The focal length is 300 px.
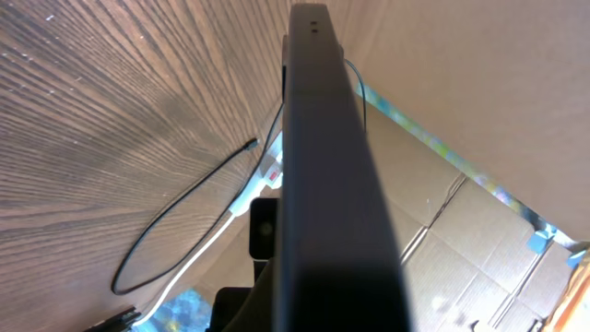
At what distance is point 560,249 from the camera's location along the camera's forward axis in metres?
0.893

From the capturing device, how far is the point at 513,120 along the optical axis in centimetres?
63.4

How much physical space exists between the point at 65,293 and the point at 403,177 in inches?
34.20

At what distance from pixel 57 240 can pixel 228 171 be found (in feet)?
0.803

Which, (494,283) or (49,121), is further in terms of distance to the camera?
(494,283)

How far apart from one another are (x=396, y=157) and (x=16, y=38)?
942mm

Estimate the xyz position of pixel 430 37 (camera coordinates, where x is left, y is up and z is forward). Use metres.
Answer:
(-0.274, 0.262, 0.605)

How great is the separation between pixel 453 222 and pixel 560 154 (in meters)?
0.362

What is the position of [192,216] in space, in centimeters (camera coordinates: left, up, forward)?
(15.7, -7.5, 45.2)

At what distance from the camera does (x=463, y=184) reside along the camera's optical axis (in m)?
0.935

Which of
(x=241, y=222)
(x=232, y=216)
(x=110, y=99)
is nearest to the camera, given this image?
(x=110, y=99)

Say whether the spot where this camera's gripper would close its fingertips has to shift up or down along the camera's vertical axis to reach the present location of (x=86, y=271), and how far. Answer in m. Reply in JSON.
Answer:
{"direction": "down", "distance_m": 0.072}

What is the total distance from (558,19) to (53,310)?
0.723m

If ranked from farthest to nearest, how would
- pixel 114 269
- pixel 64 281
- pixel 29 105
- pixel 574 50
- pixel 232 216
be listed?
pixel 232 216
pixel 574 50
pixel 114 269
pixel 64 281
pixel 29 105

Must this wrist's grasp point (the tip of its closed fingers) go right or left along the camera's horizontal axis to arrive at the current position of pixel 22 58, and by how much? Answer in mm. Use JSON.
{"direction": "left", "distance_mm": 119}

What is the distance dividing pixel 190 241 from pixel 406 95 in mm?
664

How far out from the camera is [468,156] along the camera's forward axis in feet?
2.830

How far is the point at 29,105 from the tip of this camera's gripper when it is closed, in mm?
153

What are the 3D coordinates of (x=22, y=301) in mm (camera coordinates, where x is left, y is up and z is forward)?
(225, -111, 244)

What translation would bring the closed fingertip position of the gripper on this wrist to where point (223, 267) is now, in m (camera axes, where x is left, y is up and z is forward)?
(0.220, -0.276, 0.819)

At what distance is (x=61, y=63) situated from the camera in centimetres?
14.4

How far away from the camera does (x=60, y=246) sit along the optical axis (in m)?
0.237

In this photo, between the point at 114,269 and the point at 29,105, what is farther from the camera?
the point at 114,269

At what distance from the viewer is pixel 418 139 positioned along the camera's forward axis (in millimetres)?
965

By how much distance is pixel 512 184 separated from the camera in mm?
827

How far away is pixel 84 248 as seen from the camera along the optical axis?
26.7cm
